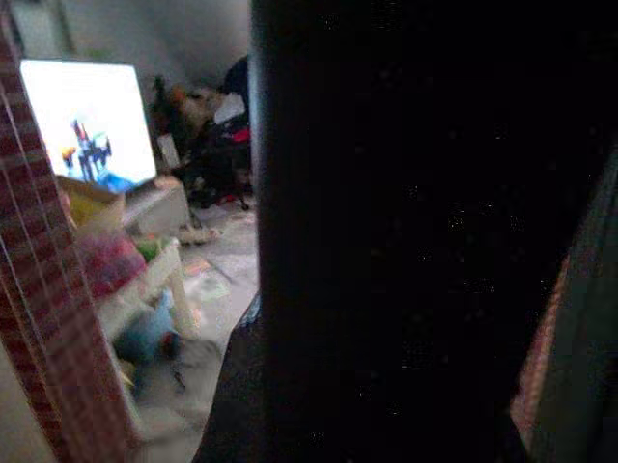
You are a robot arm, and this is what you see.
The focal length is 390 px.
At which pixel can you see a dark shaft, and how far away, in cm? (385, 241), 6 cm
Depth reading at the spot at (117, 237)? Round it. 105 cm
